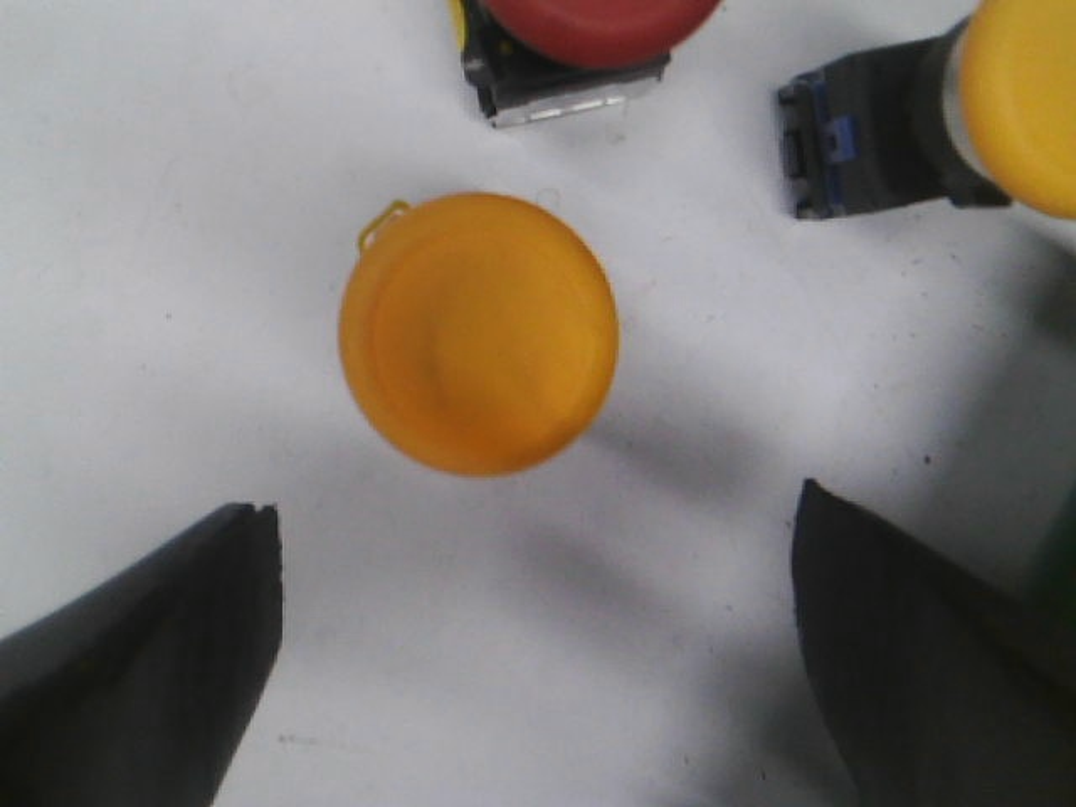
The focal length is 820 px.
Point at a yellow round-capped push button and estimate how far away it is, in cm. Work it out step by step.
Position in the image: (479, 340)
Opposite edges: (479, 194), (479, 474)
Apparent size = 474 - 194 = 280 px
Physical size ≈ 3.8 cm
Depth = focal length · physical size / apparent size = 820 · 3.8 / 280 = 11.1 cm
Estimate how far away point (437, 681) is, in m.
0.194
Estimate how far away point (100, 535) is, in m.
0.184
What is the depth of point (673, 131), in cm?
18.3
